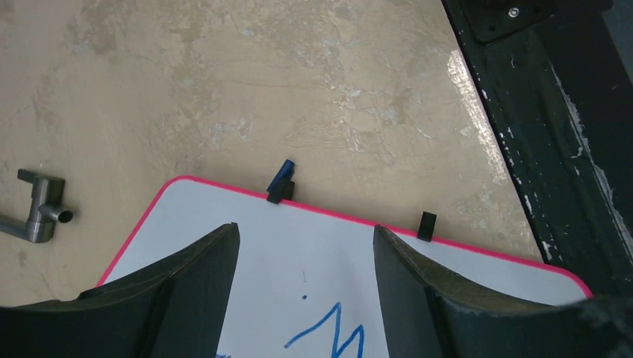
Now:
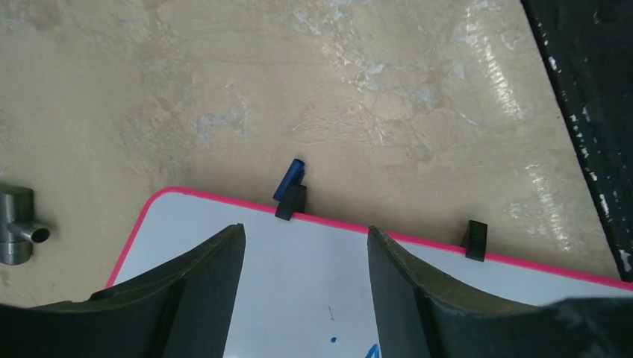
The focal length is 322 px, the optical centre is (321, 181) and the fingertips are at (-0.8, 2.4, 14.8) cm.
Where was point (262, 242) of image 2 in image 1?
[254, 220]
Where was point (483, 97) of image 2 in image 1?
[434, 117]
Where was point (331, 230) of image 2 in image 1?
[312, 215]
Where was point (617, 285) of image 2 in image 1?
[542, 267]
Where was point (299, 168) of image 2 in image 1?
[290, 167]
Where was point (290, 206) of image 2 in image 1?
[279, 194]
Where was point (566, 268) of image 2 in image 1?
[500, 253]
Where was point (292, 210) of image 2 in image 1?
[281, 197]
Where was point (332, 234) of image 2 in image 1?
[313, 217]
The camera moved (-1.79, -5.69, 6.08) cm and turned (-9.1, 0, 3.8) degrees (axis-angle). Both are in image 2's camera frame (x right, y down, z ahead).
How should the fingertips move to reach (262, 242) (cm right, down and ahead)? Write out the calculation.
Same point in image 1: (254, 220)
Lens distortion: small
Corrected for the turn = (254, 220) rotated by (9.1, 0, -3.8) degrees = (256, 173)
Disparity in y = 173 − 242 = -69 px
Pixels from centre = 173 − 181 = -8 px
Depth = (focal length × move down − pixels from centre × move ahead) ÷ disparity = (322 × (-5.69) − (-8) × 6.08) ÷ (-69) = (-1832.18 − (-48.64)) ÷ (-69) = -1783.54 ÷ (-69) = 25.8 cm
Right of the camera = (x − centre x) × depth ÷ focal length = (262 − 321) × 25.8 ÷ 322 = -4.7 cm
Down from the camera = (y − centre y) × depth ÷ focal length = (242 − 181) × 25.8 ÷ 322 = 4.9 cm
From the fingertips = (right, down, depth) − fingertips = (-4.7, 4.9, 25.8) − (-0.8, 2.4, 14.8) = (-3.9, 2.5, 11.0) cm
Between the fingers? no
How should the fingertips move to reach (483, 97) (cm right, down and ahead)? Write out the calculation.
Same point in image 1: (434, 117)
Lens distortion: small
Corrected for the turn = (434, 117) rotated by (9.1, 0, -3.8) degrees = (433, 54)
Disparity in x = 433 − 483 = -50 px
Pixels from centre = 433 − 321 = 112 px
Depth = (focal length × move right − pixels from centre × move ahead) ÷ disparity = (322 × (-1.79) − 112 × 6.08) ÷ (-50) = (-576.38 − 680.96) ÷ (-50) = -1257.34 ÷ (-50) = 25.1 cm
Right of the camera ≈ 12.7 cm
Down from the camera ≈ -6.7 cm
From the fingertips = (right, down, depth) − fingertips = (12.7, -6.7, 25.1) − (-0.8, 2.4, 14.8) = (13.5, -9.1, 10.3) cm
Between the fingers? no
